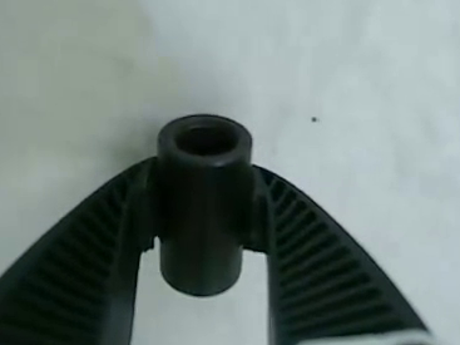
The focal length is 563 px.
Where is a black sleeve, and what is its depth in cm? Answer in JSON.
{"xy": [203, 206], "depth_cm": 11.9}
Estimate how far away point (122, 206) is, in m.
0.116
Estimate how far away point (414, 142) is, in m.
0.147
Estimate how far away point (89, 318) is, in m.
0.088
